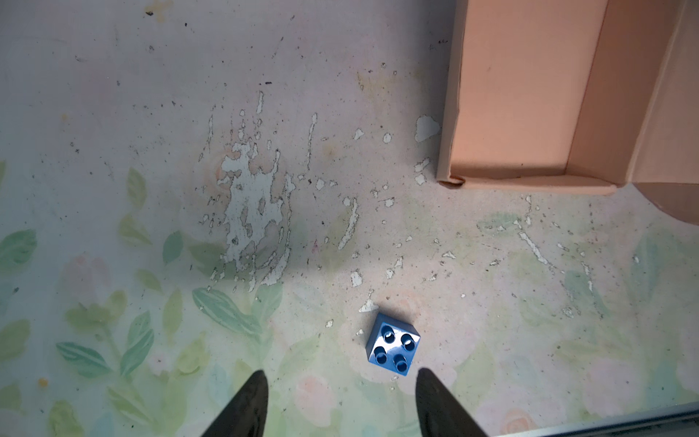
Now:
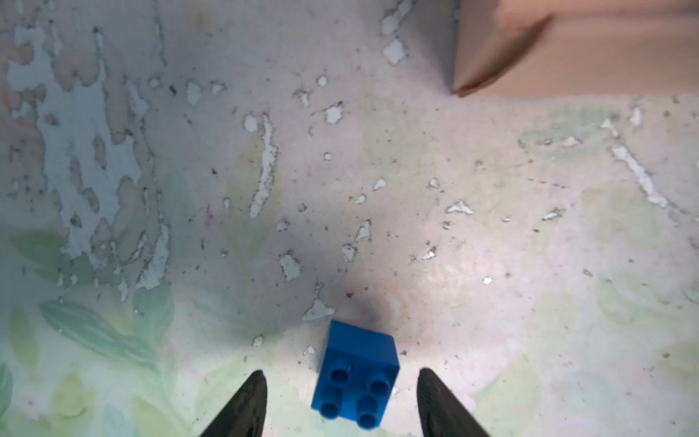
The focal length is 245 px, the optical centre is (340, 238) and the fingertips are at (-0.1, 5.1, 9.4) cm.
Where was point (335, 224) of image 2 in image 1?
[384, 257]
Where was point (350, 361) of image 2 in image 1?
[391, 330]
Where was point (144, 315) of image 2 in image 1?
[261, 301]
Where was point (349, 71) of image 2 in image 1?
[398, 184]
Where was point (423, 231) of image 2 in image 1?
[430, 265]
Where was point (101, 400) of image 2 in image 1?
[213, 361]
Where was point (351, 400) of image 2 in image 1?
[391, 356]
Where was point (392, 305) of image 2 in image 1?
[411, 306]
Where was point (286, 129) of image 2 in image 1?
[364, 207]
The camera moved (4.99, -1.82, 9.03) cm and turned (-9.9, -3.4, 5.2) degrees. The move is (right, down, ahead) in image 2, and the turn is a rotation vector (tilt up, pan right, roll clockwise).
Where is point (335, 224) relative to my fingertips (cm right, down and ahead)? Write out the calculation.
Match in image 1: (384, 257)
Lens distortion: small
Without the rotation = (384, 257) rotated by (9.9, 3.4, -5.2) degrees = (399, 210)
Shift in x = 399 − 335 = 64 px
Pixels from centre = 399 − 340 = 59 px
Depth = (focal length × move right − pixels from centre × move ahead) / shift = (245 × 4.99 − 59 × 9.03) / 64 = (1222.55 − 532.77) / 64 = 689.78 / 64 = 10.8 cm
Right of the camera = (x − centre x) × depth / focal length = (335 − 340) × 10.8 / 245 = -0.2 cm
Down from the camera = (y − centre y) × depth / focal length = (224 − 238) × 10.8 / 245 = -0.6 cm
Offset = (right, down, depth) − fingertips = (-0.2, -0.6, 10.8) − (-0.1, 5.1, 9.4) = (-0.1, -5.7, 1.4) cm
Between the fingers? no
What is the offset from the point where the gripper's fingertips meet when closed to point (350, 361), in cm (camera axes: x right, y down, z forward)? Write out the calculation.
Match in image 1: (391, 330)
Lens distortion: small
Without the rotation = (391, 330) rotated by (9.9, 3.4, -5.2) degrees = (410, 280)
Shift in y = 280 − 361 = -81 px
Pixels from centre = 280 − 238 = 42 px
Depth = (focal length × move down − pixels from centre × move ahead) / shift = (245 × (-1.82) − 42 × 9.03) / (-81) = (-445.9 − 379.26) / (-81) = -825.16 / (-81) = 10.2 cm
Right of the camera ≈ 0.4 cm
Down from the camera ≈ 4.7 cm
Offset = (right, down, depth) − fingertips = (0.4, 4.7, 10.2) − (-0.1, 5.1, 9.4) = (0.5, -0.4, 0.8) cm
Between the fingers? maybe
